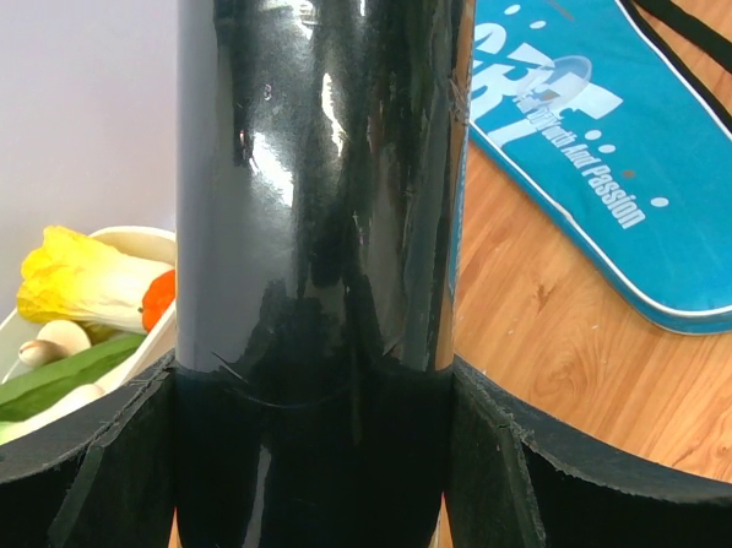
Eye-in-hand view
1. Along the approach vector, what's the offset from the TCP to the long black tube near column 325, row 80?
Approx. 0.008 m.
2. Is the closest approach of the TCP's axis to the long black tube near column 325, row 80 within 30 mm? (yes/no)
No.
